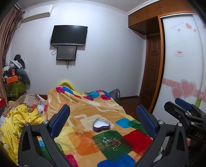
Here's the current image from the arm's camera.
- is the open heart-shaped box near x=101, y=125 more distant from the lens than the jewelry near x=111, y=142
[1] Yes
[2] No
- 1
- Please tell me the depth of pixel x=44, y=93 as seen from the camera.
[1] 33.1 inches
[2] 12.0 inches
[3] 19.9 inches
[4] 54.8 inches
- 4
- Estimate how far from the lens pixel x=97, y=40 is.
[1] 60.7 inches
[2] 30.8 inches
- 1
- How much is the distance from the open heart-shaped box near x=101, y=125 to the jewelry near x=111, y=142?
[1] 12.5 inches
[2] 5.2 inches
[3] 8.1 inches
- 2
